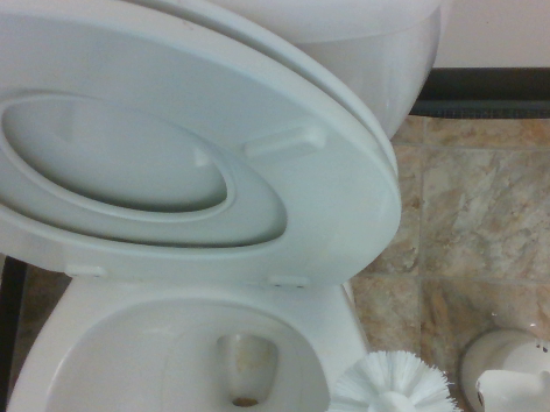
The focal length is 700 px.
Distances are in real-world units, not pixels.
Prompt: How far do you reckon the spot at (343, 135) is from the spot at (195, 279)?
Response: 31.1 cm.

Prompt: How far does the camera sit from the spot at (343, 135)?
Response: 38.1 cm.

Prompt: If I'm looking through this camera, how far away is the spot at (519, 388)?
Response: 91.8 cm.

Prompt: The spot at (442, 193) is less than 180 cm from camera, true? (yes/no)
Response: Yes.

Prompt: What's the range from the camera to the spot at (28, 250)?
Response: 60.2 cm.

